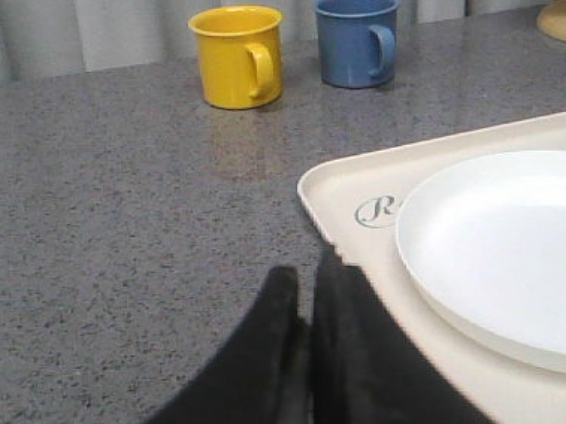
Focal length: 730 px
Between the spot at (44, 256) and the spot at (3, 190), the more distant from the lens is the spot at (3, 190).
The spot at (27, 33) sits 689 millimeters from the camera.
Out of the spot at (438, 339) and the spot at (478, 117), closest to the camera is the spot at (438, 339).
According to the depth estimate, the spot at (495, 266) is 390 millimeters from the camera.
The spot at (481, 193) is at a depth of 446 millimeters.
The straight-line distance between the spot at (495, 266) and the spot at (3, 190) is 330 millimeters.
